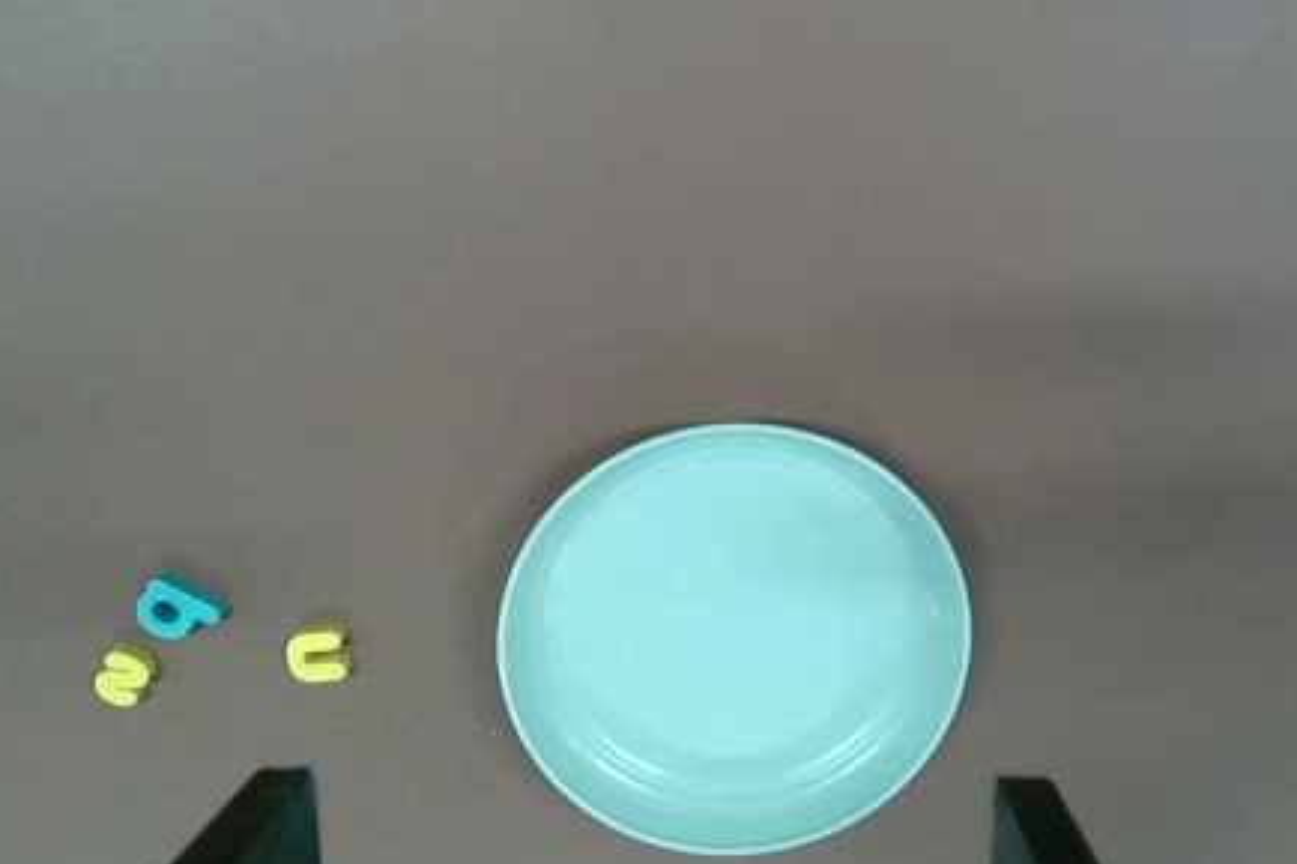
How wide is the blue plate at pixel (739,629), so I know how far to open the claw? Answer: Around 197 mm
